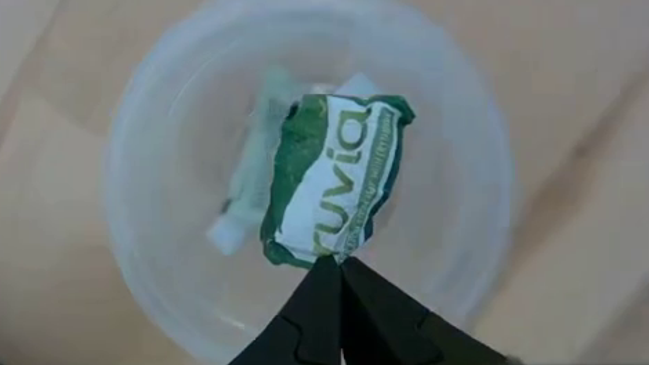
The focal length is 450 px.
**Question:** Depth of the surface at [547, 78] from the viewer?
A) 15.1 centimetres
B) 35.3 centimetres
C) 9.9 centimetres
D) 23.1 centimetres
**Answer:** A

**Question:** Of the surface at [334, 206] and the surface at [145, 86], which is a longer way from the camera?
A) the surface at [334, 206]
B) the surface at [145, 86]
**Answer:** B

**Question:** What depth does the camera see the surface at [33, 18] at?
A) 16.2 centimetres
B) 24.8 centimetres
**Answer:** A

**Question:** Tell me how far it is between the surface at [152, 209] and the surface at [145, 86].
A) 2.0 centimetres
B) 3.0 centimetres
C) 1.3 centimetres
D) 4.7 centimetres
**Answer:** D

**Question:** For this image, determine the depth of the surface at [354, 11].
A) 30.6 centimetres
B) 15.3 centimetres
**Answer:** B

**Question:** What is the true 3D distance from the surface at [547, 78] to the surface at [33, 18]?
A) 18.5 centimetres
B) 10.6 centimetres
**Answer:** A

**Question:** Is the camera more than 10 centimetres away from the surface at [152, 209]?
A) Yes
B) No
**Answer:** A

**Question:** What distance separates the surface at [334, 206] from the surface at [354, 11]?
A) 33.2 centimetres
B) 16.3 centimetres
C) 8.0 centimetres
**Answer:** C

